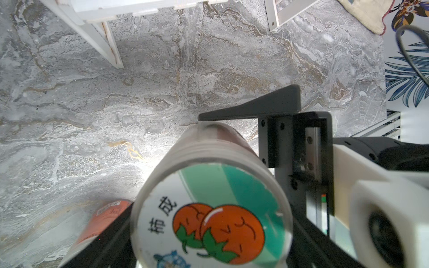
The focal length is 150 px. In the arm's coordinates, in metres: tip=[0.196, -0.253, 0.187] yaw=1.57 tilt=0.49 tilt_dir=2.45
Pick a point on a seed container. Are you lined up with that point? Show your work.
Seed container: at (209, 215)
Where the gripper would land: (211, 210)
Error right in the image ≈ -0.011 m
Error up in the image ≈ 0.020 m (measured in the arm's xy plane; from this camera angle, the point appears below the landing spot)
Image right, in the arm's axes = (cos(yaw), sin(yaw)) = (cos(1.57), sin(1.57)) = (0.001, 1.000)
Image up, in the arm's axes = (-sin(yaw), cos(yaw)) = (-1.000, 0.001)
Move = error right × image right + error up × image up = -0.011 × (0.001, 1.000) + 0.020 × (-1.000, 0.001) = (-0.020, -0.011) m
New position = tip + move = (0.196, -0.253) + (-0.020, -0.011) = (0.176, -0.264) m
Distance to move = √((-0.020)² + (-0.011)²) = 0.023 m
Lined up (within 0.02 m)? 0.023 ≥ 0.02, so no
